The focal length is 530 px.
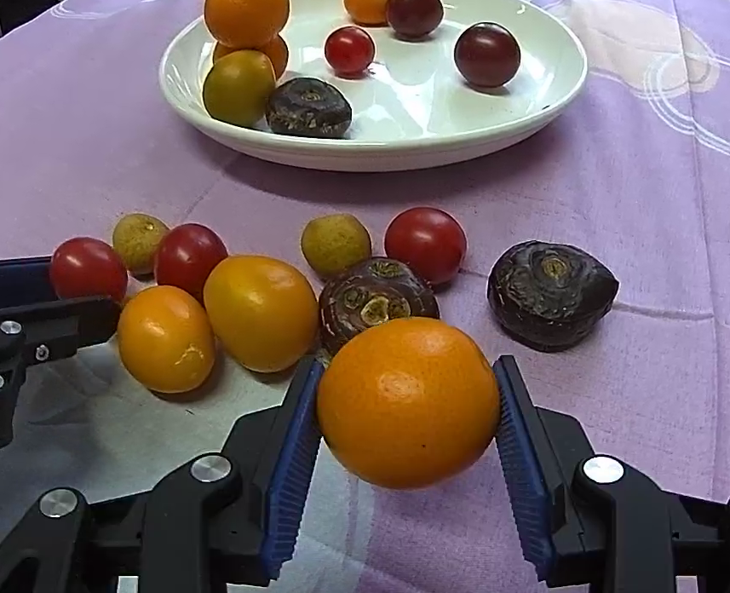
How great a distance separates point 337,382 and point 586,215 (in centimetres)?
16.9

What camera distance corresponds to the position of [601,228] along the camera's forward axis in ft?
0.720

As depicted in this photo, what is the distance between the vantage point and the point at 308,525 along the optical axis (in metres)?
0.149

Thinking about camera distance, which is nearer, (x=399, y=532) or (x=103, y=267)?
(x=399, y=532)

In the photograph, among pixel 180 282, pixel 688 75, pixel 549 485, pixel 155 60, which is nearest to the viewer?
pixel 549 485

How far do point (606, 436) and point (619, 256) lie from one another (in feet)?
0.282

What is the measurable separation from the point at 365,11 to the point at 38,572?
377 millimetres

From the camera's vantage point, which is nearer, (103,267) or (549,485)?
(549,485)

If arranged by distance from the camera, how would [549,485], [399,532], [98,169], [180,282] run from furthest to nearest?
[98,169]
[180,282]
[399,532]
[549,485]

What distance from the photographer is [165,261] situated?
0.627 feet

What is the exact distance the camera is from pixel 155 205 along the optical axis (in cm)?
24.1

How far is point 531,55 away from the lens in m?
0.301

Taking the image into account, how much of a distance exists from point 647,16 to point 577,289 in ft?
1.098

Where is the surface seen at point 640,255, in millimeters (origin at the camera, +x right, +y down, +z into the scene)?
(120, -16, 207)

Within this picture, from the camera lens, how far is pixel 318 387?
0.112m

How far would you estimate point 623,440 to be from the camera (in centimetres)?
15.6

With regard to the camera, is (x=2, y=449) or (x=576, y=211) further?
(x=576, y=211)

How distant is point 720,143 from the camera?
248 mm

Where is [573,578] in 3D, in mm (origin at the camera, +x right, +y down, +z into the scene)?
(30, 43, 66)

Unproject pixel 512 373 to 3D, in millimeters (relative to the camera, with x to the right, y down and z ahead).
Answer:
(31, 17, 108)

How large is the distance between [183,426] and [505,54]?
0.245 metres

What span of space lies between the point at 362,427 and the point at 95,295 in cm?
12.6

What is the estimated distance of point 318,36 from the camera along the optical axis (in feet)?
1.115
